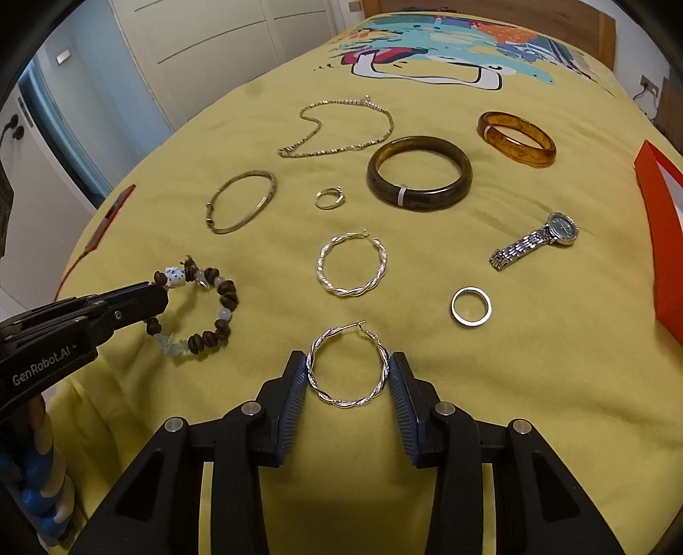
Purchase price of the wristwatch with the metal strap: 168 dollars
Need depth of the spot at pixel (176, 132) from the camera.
47.0 centimeters
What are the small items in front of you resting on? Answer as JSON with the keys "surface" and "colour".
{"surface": "fabric bedding", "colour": "yellow"}
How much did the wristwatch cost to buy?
The wristwatch cost 168 dollars.
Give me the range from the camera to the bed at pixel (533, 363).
9.5 centimeters
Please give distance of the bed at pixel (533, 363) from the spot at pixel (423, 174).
13.6 centimeters
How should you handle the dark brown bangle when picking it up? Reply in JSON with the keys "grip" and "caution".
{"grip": "close the jaws gently on the band", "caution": "avoid squeezing hard or dropping it, as it could crack or get scratched"}
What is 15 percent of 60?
It is 9.
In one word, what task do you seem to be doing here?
Grasping
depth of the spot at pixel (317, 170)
18.7 centimeters
